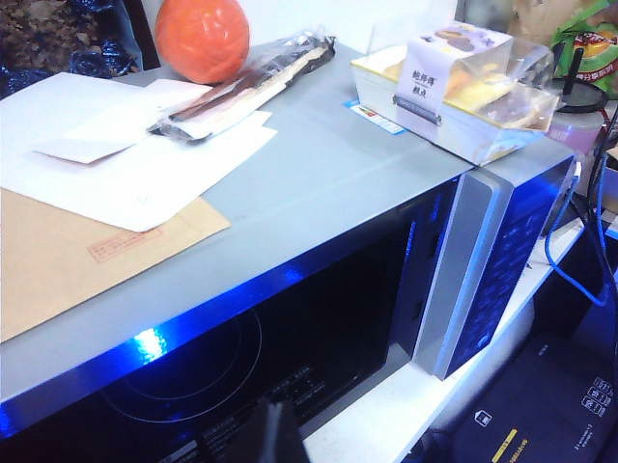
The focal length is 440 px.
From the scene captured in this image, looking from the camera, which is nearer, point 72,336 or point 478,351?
point 72,336

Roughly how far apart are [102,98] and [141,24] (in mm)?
223

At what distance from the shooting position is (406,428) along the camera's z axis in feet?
1.349

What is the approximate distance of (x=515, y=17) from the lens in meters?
0.944

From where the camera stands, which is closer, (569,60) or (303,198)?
(303,198)

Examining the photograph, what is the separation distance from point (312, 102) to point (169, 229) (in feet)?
0.583

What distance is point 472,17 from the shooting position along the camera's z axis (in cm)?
104.2

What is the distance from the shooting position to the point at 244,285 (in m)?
0.211

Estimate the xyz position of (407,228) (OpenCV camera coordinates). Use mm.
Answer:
(59, -3, 288)

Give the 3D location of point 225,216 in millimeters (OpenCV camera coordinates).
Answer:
(-52, -9, 247)

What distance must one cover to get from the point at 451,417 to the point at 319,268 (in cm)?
56.3

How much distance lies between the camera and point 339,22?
71.1cm

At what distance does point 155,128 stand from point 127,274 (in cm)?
14.1

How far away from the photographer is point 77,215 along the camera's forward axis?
0.798 feet

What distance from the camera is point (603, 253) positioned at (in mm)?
669

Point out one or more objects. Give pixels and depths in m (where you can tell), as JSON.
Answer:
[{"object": "brown envelope", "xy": [87, 260], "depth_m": 0.217}, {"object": "clear lid", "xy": [463, 86]}, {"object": "dark wrapped packet", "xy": [252, 82], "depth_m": 0.361}, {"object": "orange ball", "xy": [202, 36], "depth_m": 0.333}]

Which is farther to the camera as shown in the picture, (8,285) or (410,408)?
(410,408)

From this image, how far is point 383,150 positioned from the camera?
30.3cm
